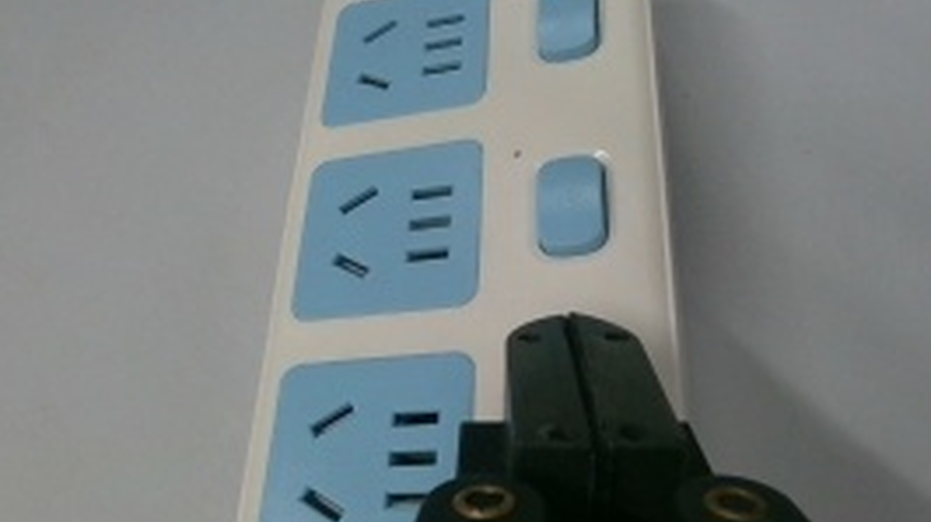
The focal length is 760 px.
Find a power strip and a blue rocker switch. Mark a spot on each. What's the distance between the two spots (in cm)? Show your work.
Power strip: at (477, 225), depth: about 13.1 cm
Blue rocker switch: at (568, 180), depth: about 12.8 cm
Gap in the image plane: about 1.7 cm
Depth gap = 13.1 - 12.8 = 0.3 cm
Total distance = sqrt(gap in the image plane^2 + depth gap^2) = sqrt(1.7^2 + 0.3^2) = 1.7 cm
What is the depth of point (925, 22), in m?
0.157
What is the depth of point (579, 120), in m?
0.134
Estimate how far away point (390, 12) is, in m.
0.160
